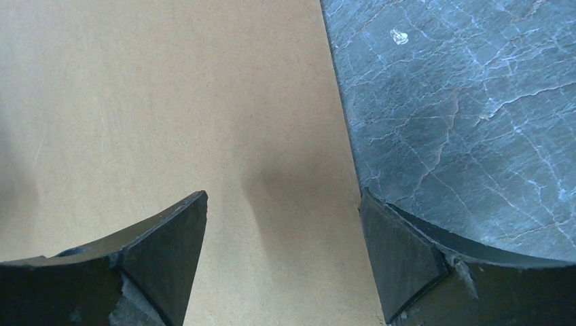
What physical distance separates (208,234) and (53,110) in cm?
18.6

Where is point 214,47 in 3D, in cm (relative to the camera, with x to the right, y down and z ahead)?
(-4.8, -7.8, 19.5)

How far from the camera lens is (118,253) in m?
0.07

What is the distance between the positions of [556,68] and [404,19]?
6.9 cm

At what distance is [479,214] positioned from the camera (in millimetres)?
132

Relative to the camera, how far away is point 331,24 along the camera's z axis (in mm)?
166

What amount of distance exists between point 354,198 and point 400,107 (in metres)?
0.05

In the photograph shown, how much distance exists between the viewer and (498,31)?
0.436ft

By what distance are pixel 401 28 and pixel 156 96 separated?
164 mm

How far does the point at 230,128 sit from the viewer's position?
18.7 cm

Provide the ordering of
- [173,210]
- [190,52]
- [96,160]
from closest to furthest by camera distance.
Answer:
1. [173,210]
2. [190,52]
3. [96,160]

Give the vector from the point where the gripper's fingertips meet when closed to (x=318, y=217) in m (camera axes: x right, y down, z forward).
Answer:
(0.019, 0.013, 0.014)

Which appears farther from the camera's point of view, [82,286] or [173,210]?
[173,210]

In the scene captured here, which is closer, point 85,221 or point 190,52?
point 190,52

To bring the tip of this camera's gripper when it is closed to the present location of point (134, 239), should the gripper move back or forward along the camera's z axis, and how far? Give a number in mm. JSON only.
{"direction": "back", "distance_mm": 65}

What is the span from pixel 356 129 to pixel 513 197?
7.6cm

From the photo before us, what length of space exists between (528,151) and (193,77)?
0.624ft

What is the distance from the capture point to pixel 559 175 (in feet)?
0.40

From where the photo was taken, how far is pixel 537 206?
4.88 inches

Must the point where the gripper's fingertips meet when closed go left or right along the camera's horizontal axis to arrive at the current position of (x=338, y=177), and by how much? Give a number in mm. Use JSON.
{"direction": "right", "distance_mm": 30}

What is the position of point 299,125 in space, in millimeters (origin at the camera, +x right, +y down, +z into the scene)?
(8, -23, 171)

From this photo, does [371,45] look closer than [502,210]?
No

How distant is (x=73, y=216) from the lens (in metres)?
0.23

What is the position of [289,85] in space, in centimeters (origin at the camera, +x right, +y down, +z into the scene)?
(0.1, -4.7, 17.5)

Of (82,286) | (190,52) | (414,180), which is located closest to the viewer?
(82,286)

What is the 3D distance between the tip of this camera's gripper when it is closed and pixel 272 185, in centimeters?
2.7

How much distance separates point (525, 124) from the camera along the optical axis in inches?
5.00
